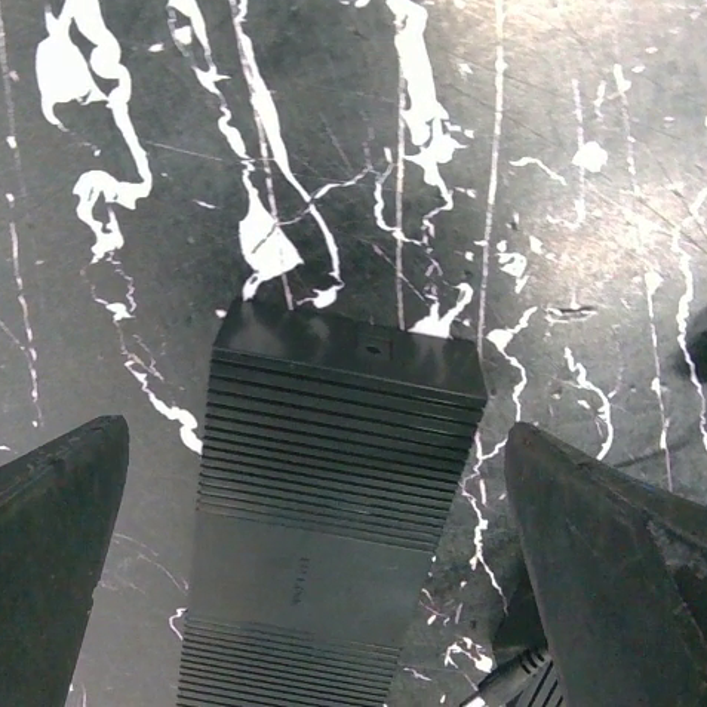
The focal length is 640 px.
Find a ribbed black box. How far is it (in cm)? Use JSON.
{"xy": [346, 399], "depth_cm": 15.2}
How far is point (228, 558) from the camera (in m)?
0.177
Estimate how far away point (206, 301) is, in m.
0.171
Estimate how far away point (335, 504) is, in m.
0.166
